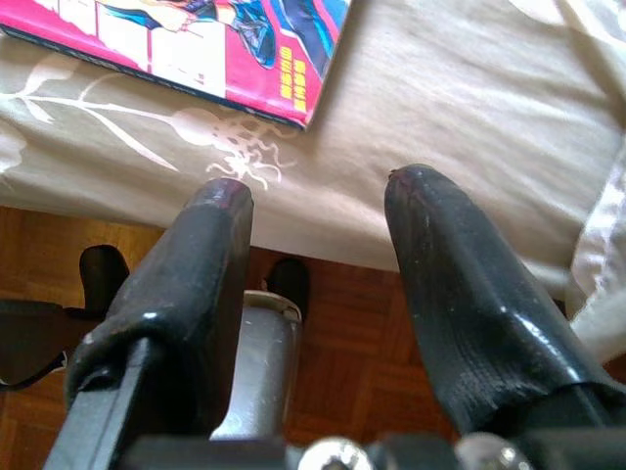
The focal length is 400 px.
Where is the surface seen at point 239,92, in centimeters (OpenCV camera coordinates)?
(-4.2, -8.5, 23.5)

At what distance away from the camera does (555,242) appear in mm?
240

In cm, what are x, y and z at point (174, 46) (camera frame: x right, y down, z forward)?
(-8.1, -11.3, 23.5)

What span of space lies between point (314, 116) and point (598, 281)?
0.605 ft

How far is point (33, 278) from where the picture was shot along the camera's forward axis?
77.1cm

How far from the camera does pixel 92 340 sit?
0.062 metres

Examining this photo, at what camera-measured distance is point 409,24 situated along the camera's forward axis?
0.230 m

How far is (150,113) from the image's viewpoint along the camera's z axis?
24.3 cm

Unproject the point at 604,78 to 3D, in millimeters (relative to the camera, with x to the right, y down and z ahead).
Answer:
(170, -89, 222)

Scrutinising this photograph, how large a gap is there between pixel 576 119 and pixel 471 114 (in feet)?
0.201

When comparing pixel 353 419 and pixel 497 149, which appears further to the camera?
pixel 353 419

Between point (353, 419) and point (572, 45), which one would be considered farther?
point (353, 419)

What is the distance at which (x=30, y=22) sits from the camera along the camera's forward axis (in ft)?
0.768

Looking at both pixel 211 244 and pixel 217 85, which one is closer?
pixel 211 244

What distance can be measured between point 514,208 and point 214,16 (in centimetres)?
21.6

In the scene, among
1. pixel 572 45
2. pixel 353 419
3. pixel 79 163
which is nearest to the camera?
pixel 572 45

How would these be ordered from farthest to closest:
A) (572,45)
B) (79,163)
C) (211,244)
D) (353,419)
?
(353,419) > (79,163) > (572,45) > (211,244)

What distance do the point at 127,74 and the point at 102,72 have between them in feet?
0.055

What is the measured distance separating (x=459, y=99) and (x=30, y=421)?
1.010m

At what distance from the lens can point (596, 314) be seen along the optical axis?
213 mm

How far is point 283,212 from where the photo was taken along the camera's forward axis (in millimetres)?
256

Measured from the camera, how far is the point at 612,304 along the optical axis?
0.208m

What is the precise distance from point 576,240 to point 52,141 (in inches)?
13.22
